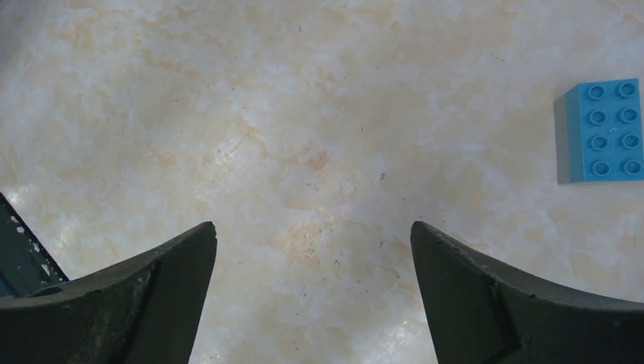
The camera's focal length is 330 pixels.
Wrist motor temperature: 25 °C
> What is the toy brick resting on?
The toy brick is resting on a beige, mottled surface.
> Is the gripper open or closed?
The gripper is open.
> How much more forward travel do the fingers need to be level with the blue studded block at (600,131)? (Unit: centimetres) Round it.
That'd be 8 centimetres.
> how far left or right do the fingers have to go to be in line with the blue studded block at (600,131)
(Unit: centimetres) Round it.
Looks like 18 centimetres to the right.
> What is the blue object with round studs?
It is a toy building brick.
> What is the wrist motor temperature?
25 °C
